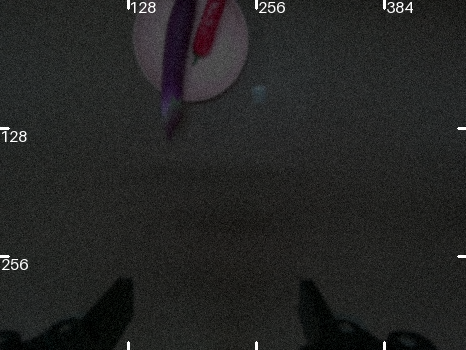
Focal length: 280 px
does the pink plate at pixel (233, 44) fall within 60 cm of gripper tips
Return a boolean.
true
